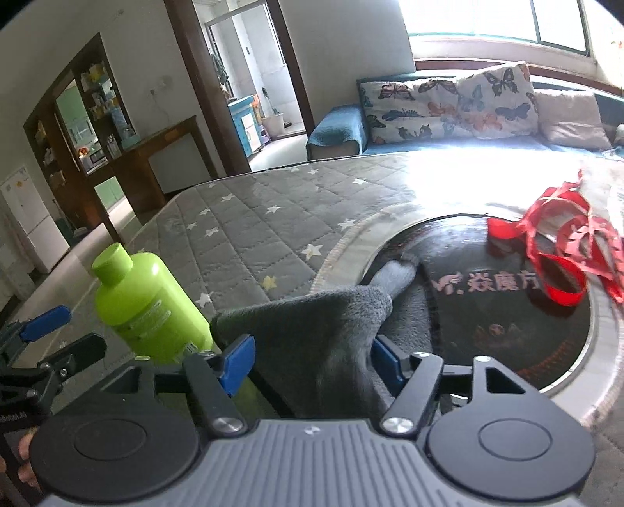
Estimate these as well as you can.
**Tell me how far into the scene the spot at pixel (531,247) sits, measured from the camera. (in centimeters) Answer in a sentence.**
From where the picture was taken, the spot at pixel (531,247) is about 22.9 cm away.

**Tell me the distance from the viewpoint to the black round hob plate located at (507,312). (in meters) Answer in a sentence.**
The distance from the camera to the black round hob plate located at (507,312) is 0.207 m.

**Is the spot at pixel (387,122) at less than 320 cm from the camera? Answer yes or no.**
yes

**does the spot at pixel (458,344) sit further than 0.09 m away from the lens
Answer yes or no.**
yes

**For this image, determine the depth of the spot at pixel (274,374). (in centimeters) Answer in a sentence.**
The camera sees the spot at pixel (274,374) at a depth of 16.5 cm.

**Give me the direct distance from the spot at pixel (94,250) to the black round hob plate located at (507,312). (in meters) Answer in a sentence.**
The segment joining the spot at pixel (94,250) and the black round hob plate located at (507,312) has a length of 3.707 m.

